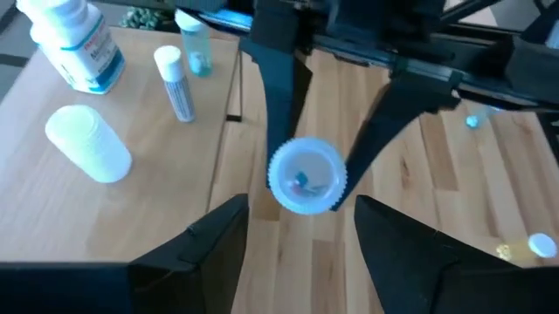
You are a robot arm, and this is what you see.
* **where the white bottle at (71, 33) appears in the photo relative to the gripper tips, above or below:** above
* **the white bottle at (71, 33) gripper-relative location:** 17.2 cm to the left, 7.3 cm up and 13.8 cm forward
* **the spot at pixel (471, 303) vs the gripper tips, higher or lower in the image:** lower
